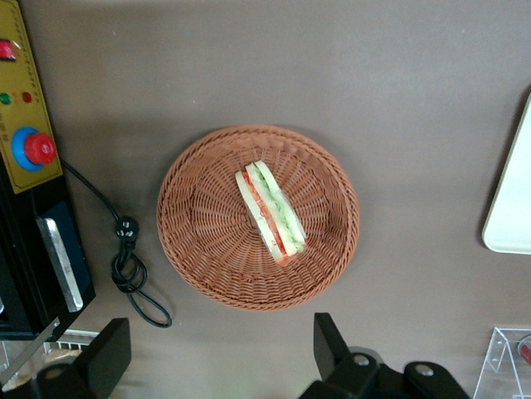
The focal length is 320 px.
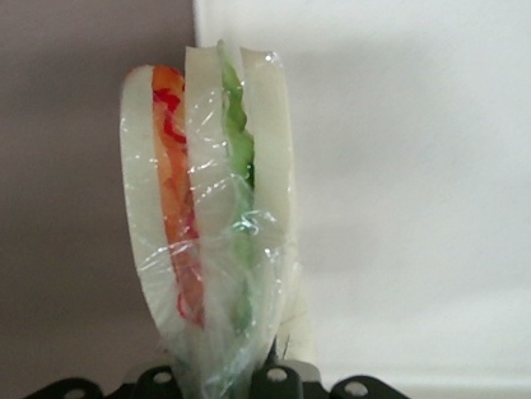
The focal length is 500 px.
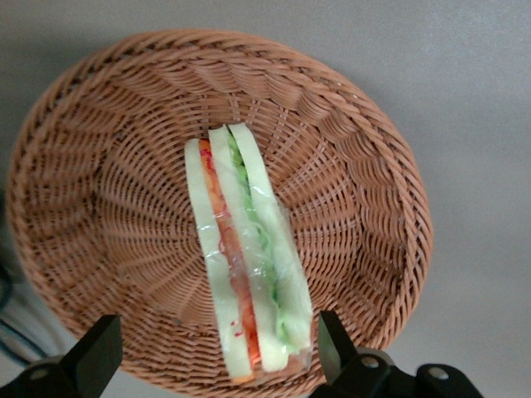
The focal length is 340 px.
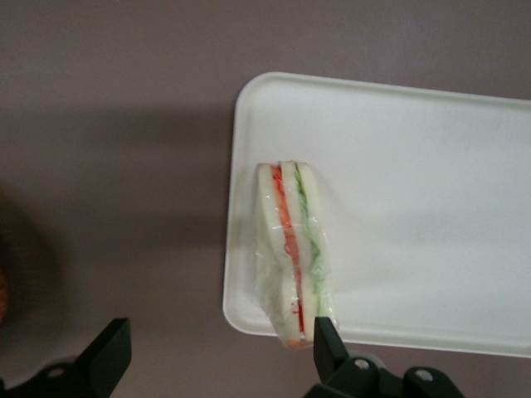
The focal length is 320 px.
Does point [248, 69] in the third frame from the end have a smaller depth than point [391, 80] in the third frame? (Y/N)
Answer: Y
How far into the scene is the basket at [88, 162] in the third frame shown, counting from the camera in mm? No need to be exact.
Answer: 257
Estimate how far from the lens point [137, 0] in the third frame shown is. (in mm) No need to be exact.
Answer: 227
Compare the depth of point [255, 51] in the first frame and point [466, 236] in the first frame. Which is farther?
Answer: point [466, 236] in the first frame
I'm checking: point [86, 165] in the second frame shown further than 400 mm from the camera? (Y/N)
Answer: N
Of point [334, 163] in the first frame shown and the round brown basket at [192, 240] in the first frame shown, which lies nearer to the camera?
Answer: point [334, 163] in the first frame shown
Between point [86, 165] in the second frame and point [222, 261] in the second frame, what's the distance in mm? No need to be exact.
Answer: 151
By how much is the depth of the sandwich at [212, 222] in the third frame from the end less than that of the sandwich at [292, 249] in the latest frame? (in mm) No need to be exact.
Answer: 115
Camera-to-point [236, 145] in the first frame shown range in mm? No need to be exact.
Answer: 455
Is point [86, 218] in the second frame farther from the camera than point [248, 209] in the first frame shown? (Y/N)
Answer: N
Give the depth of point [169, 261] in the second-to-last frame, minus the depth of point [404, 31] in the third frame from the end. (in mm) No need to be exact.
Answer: 78
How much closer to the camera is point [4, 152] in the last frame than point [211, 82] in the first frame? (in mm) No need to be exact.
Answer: 155
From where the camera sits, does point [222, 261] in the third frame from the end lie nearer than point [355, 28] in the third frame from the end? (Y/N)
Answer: Y
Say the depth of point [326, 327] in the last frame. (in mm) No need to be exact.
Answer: 130
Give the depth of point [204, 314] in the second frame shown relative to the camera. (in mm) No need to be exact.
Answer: 129
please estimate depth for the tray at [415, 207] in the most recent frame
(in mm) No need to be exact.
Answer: 309
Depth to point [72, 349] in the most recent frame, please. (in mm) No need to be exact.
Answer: 374
